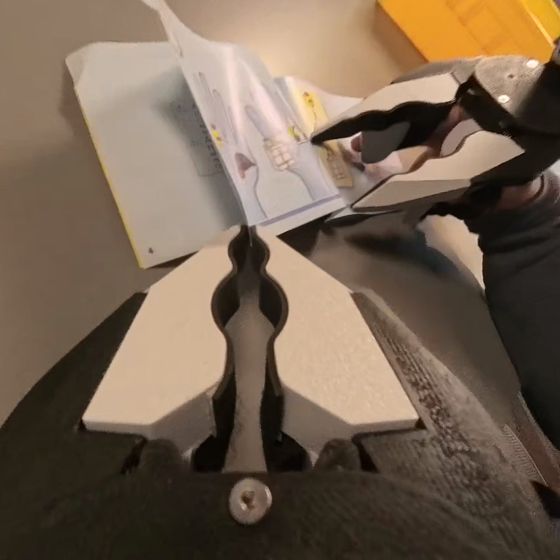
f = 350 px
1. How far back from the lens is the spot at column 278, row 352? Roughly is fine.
8 cm
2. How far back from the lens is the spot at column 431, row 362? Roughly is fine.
8 cm
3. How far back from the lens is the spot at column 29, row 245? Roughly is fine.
12 cm
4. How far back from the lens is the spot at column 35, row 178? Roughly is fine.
12 cm
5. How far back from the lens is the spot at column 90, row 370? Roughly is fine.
7 cm
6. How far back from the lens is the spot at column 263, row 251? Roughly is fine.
12 cm
